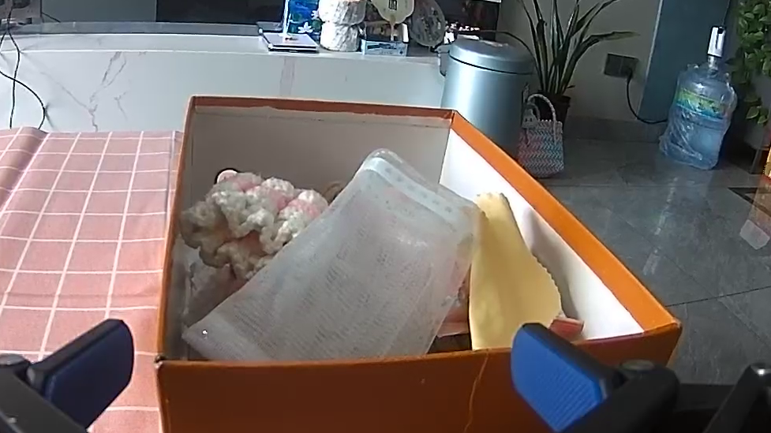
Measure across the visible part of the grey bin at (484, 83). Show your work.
Physical size: about 23.1 cm
Opposite edges: (444, 84), (523, 101)
Size in the image = sqrt((523 - 444)^2 + (101 - 84)^2) = 81 px
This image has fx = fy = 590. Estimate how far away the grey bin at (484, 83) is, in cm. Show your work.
Depth = focal length * physical size / size in the image = 590 * 23.1 / 81 = 168.3 cm
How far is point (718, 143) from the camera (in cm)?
211.5
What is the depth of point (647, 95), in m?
2.279
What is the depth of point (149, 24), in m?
1.802
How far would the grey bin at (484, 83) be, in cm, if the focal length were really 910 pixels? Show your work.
Depth = focal length * physical size / size in the image = 910 * 23.1 / 81 = 259.5 cm
